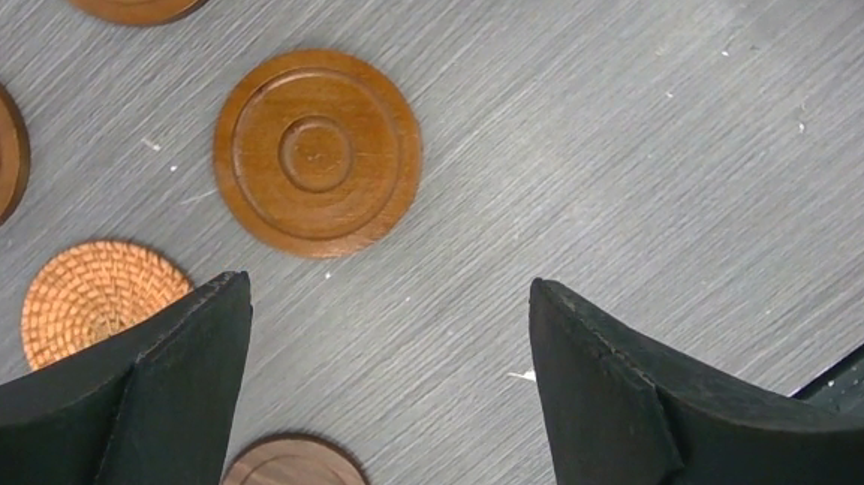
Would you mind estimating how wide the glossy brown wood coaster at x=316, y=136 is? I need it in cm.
Roughly 10.8 centimetres

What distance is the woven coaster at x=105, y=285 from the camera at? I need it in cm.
Roughly 35.8 centimetres

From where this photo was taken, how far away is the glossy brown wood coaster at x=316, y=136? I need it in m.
Roughly 0.340 metres

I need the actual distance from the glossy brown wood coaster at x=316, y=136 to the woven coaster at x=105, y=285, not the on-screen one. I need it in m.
Roughly 0.145 metres

